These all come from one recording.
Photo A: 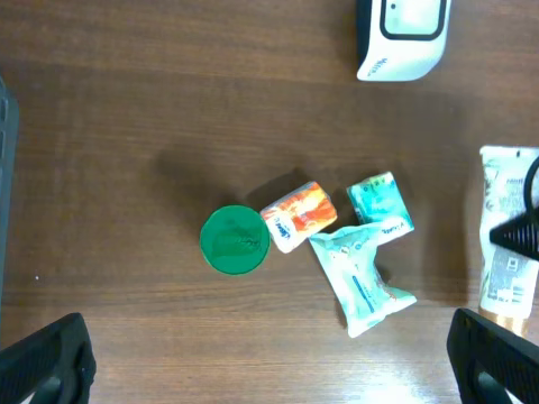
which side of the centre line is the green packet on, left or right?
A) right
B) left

A) right

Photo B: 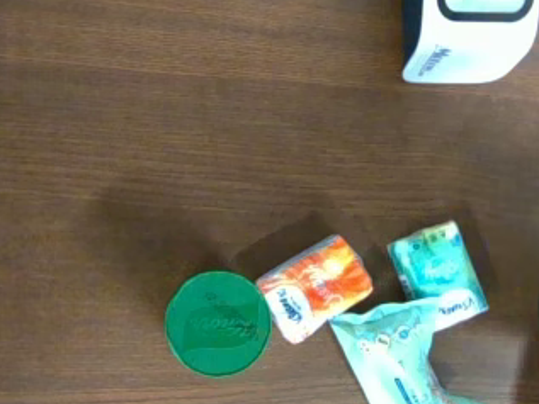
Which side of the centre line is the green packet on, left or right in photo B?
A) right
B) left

A) right

